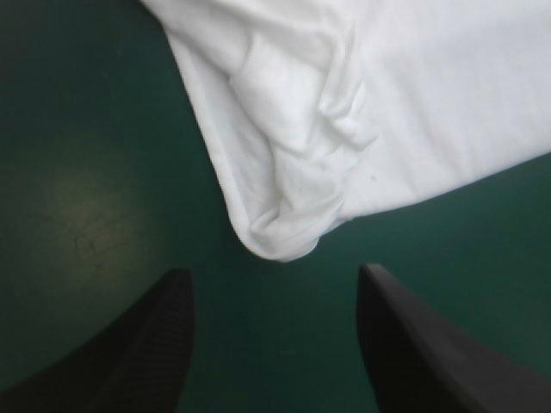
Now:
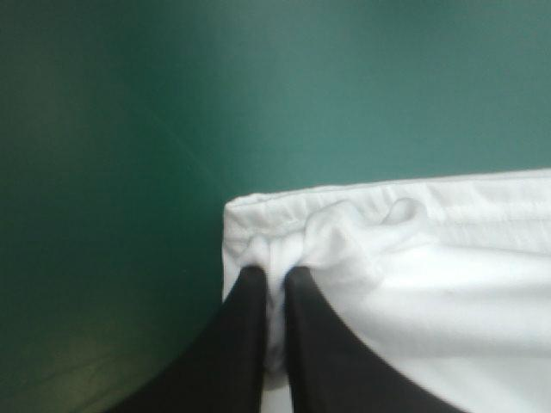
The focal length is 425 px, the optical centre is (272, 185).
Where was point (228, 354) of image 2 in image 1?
on the gripper
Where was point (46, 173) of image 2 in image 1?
out of view
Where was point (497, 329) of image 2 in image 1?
out of view
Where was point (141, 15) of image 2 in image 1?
out of view
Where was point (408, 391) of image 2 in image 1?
on the gripper
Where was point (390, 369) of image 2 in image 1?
on the gripper
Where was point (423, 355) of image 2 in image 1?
out of view
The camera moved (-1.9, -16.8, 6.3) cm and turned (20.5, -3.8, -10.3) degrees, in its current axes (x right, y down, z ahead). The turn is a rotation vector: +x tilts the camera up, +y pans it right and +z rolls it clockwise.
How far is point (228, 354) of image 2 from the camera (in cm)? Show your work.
Match in image 1: it moves with the camera, so can't triangulate
Depth ≈ 7.5 cm
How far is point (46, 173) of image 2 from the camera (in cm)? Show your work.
Match in image 1: out of view, so can't triangulate
Depth ≈ 19.7 cm
